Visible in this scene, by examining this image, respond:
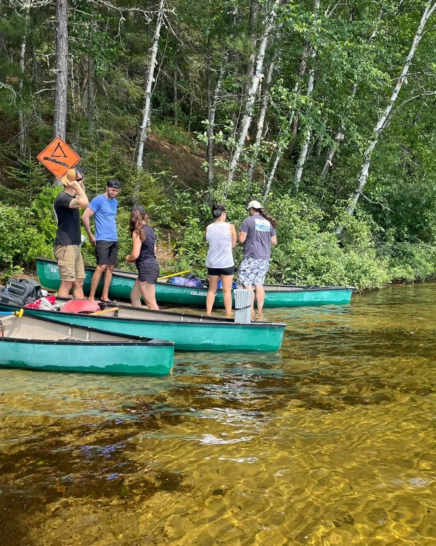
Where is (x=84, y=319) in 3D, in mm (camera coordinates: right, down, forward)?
(-1889, 654, 6668)

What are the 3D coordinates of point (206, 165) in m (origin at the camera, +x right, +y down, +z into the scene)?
(-0.34, -3.32, 14.52)

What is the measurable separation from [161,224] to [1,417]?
12206 mm

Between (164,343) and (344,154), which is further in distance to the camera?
(344,154)

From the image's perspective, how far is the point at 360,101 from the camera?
17.4m

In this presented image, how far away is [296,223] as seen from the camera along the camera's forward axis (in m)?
14.3

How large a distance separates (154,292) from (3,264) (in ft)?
19.1

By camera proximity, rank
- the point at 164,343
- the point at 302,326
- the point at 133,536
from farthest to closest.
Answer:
the point at 302,326 → the point at 164,343 → the point at 133,536

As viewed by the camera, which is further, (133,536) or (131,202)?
(131,202)

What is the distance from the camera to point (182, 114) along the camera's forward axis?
929 inches

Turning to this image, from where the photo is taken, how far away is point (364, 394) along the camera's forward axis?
16.7ft

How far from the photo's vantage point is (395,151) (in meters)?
19.4

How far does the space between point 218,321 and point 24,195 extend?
935 centimetres

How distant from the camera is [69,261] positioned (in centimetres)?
776

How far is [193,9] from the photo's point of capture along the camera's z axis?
1686 centimetres

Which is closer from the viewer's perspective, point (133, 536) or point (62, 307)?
point (133, 536)

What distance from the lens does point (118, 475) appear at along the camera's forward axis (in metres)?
3.34

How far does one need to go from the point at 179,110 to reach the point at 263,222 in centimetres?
1662

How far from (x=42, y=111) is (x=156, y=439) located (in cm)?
1536

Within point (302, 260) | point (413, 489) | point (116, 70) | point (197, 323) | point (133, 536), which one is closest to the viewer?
point (133, 536)

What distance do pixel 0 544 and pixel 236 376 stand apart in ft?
11.0

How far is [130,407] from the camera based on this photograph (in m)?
4.62

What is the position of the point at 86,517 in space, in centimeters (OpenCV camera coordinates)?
(-80, 149, 288)
